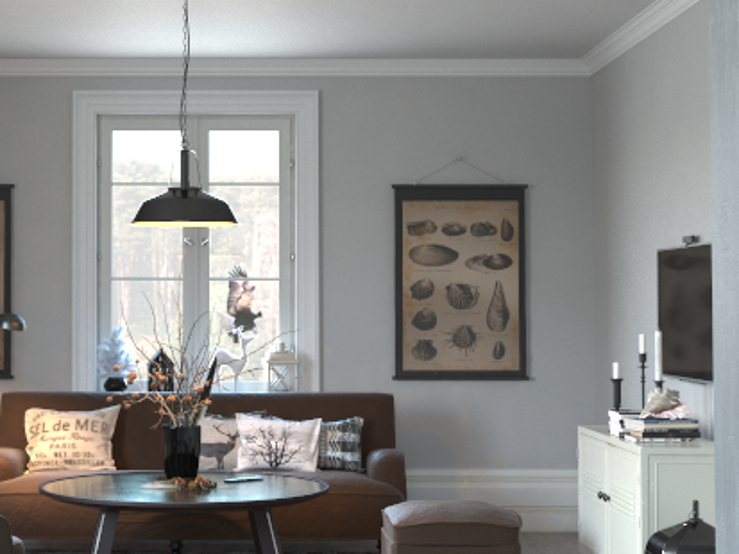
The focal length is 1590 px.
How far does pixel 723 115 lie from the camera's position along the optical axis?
2.20 meters

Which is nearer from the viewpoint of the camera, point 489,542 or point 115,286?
point 489,542

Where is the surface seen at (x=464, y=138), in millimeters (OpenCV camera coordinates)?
(536, -794, 9310)

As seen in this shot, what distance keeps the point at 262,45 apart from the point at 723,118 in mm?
6661

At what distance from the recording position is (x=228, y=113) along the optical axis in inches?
362

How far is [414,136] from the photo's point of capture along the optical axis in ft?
30.5

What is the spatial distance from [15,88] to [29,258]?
3.24ft

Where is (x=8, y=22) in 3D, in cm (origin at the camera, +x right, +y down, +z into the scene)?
(-181, -128, 789)

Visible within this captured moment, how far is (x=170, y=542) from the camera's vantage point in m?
7.94

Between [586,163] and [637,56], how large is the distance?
1.19 m

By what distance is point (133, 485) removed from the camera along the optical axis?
707cm

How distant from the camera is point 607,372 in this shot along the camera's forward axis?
9.01m

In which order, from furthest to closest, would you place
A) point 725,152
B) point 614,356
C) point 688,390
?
point 614,356, point 688,390, point 725,152

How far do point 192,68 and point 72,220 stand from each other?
44.0 inches

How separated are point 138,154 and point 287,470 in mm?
2172

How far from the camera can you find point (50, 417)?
8343 mm

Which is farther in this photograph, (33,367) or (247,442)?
(33,367)

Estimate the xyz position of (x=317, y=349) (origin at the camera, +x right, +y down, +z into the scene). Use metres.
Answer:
(-0.30, 0.42, 9.18)

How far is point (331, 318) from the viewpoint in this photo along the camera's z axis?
9.23 m

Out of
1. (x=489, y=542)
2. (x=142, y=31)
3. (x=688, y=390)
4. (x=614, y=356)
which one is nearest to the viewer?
(x=489, y=542)

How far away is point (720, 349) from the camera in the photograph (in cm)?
222

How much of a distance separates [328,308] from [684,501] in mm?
3480
